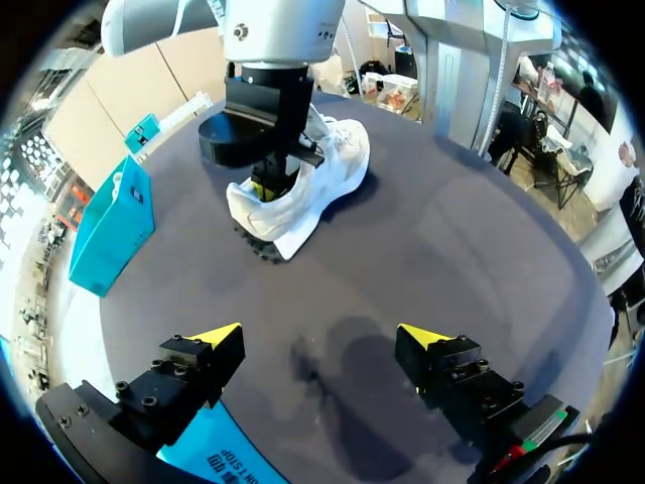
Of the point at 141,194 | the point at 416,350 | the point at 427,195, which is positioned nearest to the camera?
the point at 416,350

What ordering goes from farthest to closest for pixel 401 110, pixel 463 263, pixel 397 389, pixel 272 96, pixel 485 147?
1. pixel 401 110
2. pixel 485 147
3. pixel 463 263
4. pixel 397 389
5. pixel 272 96

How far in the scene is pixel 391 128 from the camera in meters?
0.409

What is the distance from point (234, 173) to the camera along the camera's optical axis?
431 millimetres

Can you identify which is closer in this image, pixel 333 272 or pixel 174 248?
pixel 333 272

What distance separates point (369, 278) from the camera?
268mm

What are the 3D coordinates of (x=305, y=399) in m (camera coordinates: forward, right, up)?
(0.208, -0.018, -0.184)

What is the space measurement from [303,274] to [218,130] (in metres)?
0.206

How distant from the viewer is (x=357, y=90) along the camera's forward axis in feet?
6.741

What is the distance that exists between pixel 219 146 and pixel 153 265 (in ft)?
1.234

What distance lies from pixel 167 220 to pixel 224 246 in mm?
226

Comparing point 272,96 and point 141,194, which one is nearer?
point 272,96

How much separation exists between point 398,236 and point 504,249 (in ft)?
0.600

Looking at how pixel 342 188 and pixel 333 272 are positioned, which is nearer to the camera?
pixel 333 272

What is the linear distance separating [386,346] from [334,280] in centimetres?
10.8

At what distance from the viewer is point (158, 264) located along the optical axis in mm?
355

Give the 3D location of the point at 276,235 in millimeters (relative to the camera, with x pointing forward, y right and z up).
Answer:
(272, -57, 15)

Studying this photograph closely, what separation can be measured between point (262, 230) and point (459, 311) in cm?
27.0

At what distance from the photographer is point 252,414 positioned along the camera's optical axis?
0.669 feet

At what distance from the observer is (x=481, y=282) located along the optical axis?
0.230 metres

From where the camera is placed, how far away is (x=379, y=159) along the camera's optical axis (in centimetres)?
36.5

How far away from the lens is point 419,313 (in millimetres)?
234

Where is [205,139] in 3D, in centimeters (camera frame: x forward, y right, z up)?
(13.9, -9.4, 8.7)
